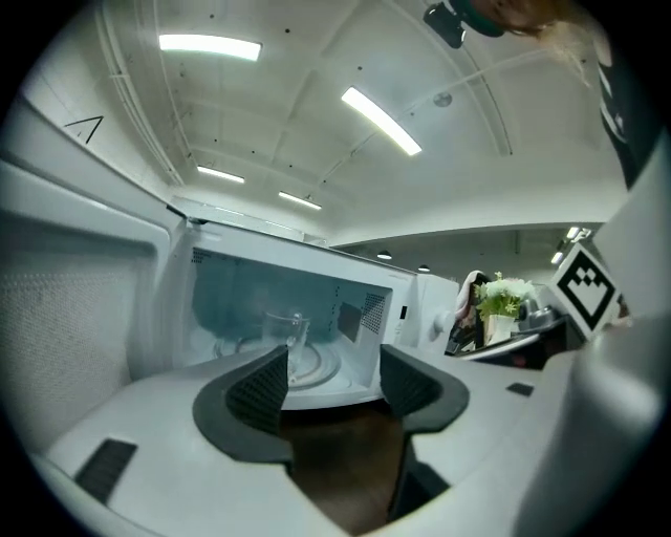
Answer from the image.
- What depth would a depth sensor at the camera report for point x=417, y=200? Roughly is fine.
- About 10 feet.
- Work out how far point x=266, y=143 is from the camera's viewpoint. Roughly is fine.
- About 10 feet.
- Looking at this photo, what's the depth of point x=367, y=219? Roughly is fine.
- About 15 feet.
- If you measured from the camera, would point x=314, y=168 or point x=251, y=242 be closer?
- Point x=251, y=242.
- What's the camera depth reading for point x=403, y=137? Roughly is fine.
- About 5 feet.
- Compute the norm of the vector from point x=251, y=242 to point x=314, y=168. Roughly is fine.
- About 16 feet.
